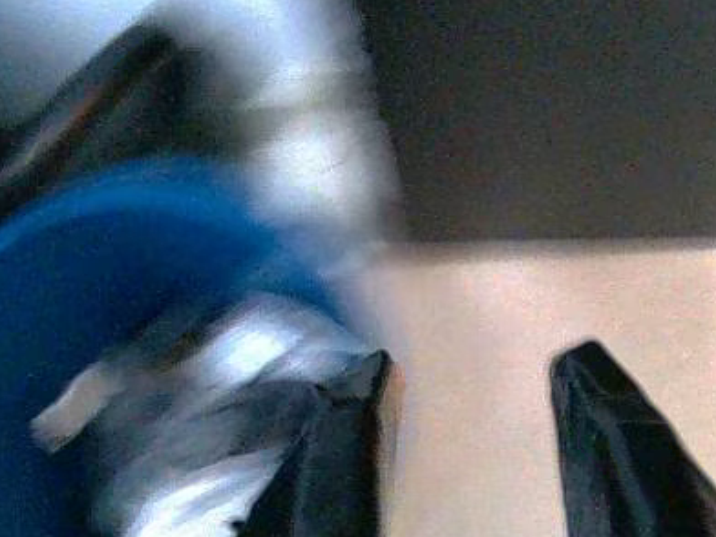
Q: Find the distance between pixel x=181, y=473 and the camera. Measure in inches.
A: 20.9 in
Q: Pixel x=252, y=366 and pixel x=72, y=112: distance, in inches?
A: 11.0 in
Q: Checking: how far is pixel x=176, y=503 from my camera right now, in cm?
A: 50.3 cm
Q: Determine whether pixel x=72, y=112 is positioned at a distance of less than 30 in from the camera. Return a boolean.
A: true
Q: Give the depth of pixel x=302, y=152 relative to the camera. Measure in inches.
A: 33.2 in
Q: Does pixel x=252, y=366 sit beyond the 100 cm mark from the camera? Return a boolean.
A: false
